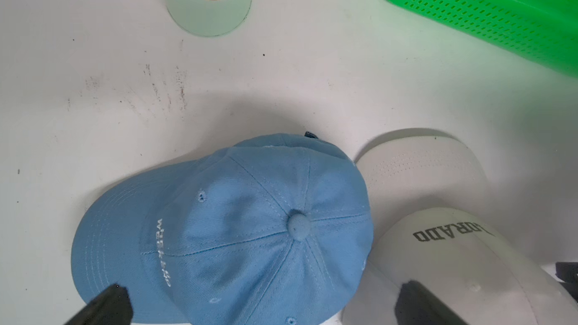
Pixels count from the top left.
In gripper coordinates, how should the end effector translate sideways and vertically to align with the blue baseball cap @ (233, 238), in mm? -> left by 23 mm, down by 60 mm
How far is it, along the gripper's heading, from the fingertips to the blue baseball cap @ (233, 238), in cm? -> roughly 8.3 cm
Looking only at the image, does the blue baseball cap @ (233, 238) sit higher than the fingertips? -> yes
